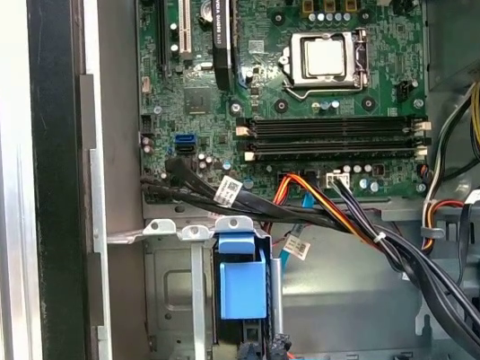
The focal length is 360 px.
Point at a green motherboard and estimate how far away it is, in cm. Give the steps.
Pixel: (183, 103)
Endpoints: (141, 99), (424, 99)
Span in the image = 424 − 141 = 283 px
Real span ≈ 24.4 cm
Depth = focal length × real span ÷ span in the image = 360 × 24.4 ÷ 283 = 31.0 cm
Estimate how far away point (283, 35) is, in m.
0.30
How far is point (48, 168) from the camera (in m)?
0.14
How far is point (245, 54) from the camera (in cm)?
30.3
